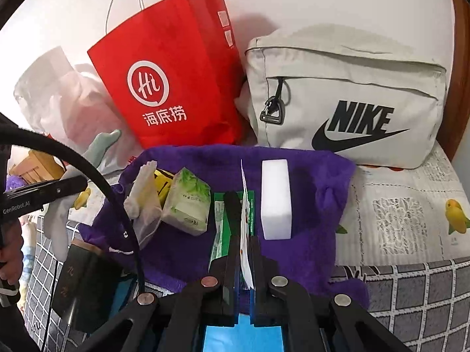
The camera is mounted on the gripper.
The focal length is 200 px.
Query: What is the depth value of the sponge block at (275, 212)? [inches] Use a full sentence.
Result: From where the picture was taken, the sponge block at (275, 212) is about 7.5 in away.
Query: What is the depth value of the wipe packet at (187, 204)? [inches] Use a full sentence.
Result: From where the picture was taken, the wipe packet at (187, 204) is about 9.1 in away.
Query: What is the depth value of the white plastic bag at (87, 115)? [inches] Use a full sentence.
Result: From where the picture was taken, the white plastic bag at (87, 115) is about 11.8 in away.
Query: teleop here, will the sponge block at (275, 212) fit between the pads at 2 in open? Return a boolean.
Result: true
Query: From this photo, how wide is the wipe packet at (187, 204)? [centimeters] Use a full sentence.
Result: The real width of the wipe packet at (187, 204) is roughly 5.5 cm.
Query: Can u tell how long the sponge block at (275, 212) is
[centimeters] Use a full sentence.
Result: The maximum extent of the sponge block at (275, 212) is roughly 9.1 cm.
